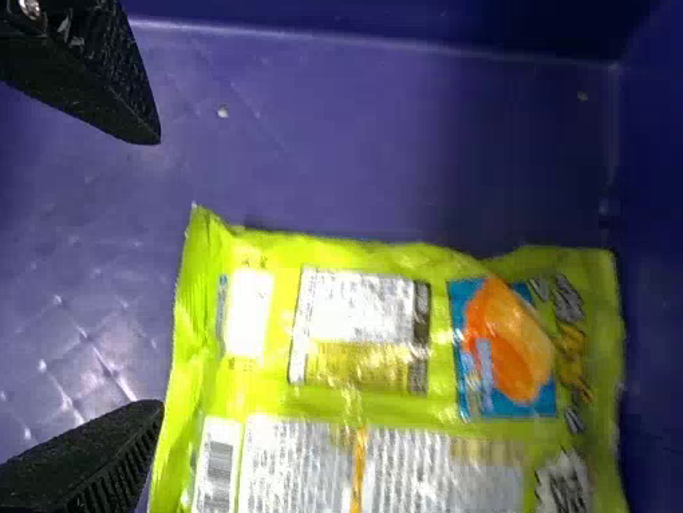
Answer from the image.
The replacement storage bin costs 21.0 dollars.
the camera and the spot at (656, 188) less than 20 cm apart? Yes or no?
No
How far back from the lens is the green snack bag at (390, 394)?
24.6 cm
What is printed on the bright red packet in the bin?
The packet is yellow-green, not red.
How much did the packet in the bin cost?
I can't tell the packet's cost from the photo.
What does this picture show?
A shiny yellow-green packet with printed labels lies in a blue bin, with dark gripper fingers at the left edge.
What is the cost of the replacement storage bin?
21.0 dollars
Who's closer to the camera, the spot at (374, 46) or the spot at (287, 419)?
The spot at (287, 419)
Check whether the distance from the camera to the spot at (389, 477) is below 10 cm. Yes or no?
No
